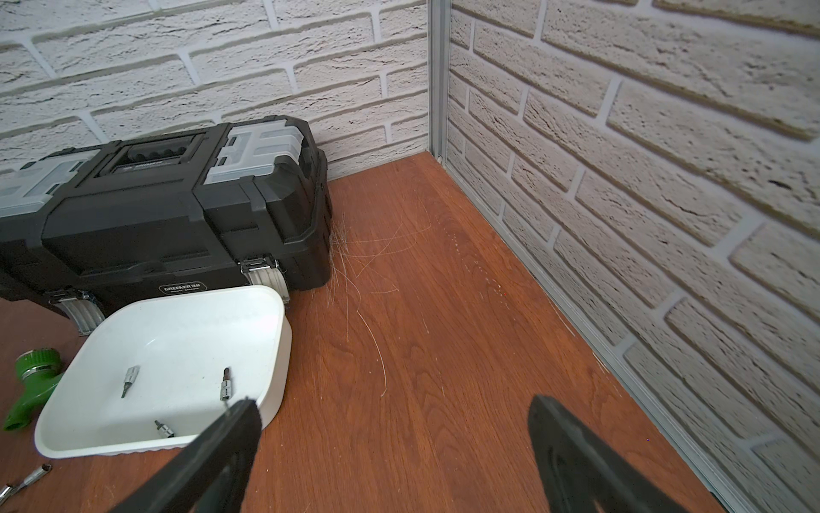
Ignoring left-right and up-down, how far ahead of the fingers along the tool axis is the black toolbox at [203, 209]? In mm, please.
239 millimeters
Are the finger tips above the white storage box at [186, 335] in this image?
no
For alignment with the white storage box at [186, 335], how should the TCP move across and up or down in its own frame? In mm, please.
295 millimeters to the left, 187 millimeters down
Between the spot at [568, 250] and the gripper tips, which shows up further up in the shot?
the spot at [568, 250]
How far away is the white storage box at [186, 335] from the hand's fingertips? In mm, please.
426 millimeters
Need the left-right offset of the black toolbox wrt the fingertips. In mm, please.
216 millimeters to the left
